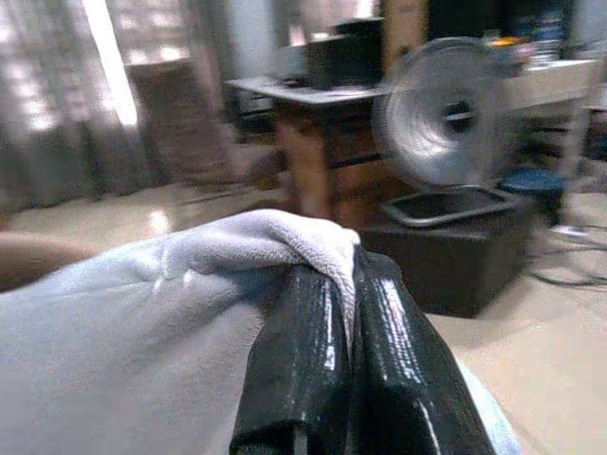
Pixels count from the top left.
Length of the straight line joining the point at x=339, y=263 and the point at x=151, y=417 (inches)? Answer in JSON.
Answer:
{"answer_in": 2.6}
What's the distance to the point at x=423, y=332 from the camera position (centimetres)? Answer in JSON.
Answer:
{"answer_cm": 6.5}
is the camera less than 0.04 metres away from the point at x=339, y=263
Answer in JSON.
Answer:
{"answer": false}
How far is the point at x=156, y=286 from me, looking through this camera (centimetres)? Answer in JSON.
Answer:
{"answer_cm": 10.8}
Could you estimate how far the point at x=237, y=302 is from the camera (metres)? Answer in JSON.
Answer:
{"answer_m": 0.100}
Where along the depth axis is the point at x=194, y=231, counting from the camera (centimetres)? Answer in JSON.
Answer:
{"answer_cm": 11.1}
